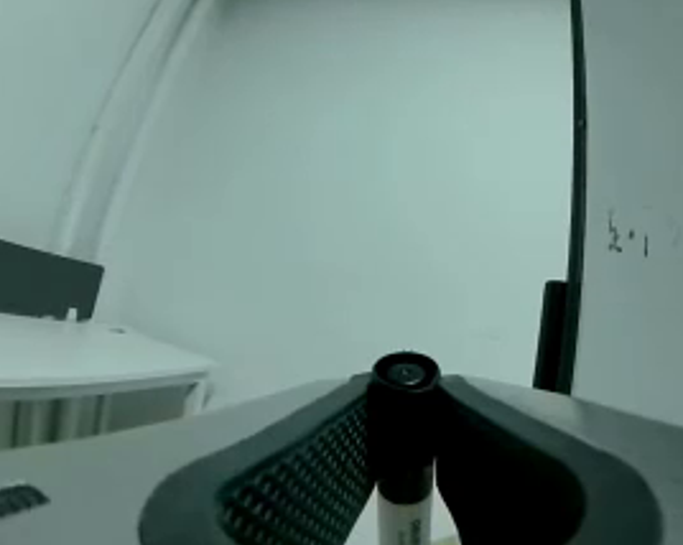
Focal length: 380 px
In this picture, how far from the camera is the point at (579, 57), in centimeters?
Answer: 23.1 centimeters
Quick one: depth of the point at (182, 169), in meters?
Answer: 1.820 meters
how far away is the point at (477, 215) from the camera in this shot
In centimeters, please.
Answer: 142.6 centimeters
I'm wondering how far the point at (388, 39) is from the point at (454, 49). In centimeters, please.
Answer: 32.2 centimeters
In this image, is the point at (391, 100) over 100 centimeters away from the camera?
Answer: yes
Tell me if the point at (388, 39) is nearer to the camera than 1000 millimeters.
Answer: no
